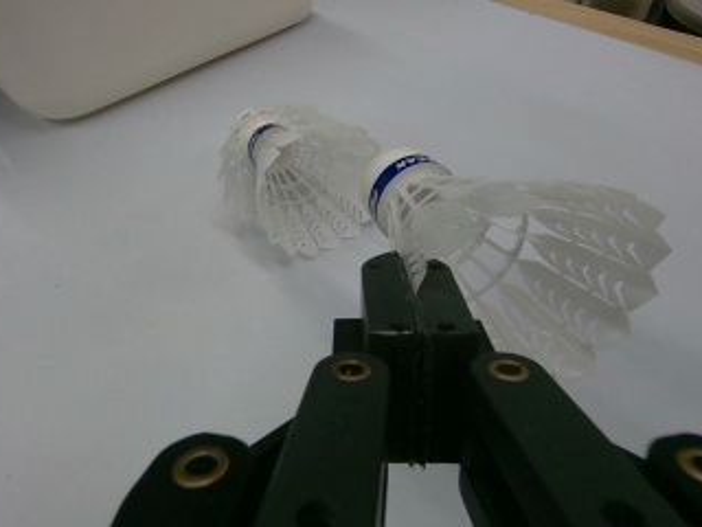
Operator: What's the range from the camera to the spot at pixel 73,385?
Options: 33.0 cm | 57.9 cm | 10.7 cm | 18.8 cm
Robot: 18.8 cm
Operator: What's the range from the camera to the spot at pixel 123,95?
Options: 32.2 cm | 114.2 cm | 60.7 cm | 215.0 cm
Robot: 32.2 cm
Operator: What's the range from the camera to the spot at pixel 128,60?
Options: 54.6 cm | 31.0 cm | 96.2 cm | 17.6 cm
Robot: 31.0 cm
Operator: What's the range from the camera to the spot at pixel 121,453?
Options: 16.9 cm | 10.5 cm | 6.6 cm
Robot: 16.9 cm
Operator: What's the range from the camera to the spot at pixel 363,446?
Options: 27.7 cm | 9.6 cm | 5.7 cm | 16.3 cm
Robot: 5.7 cm
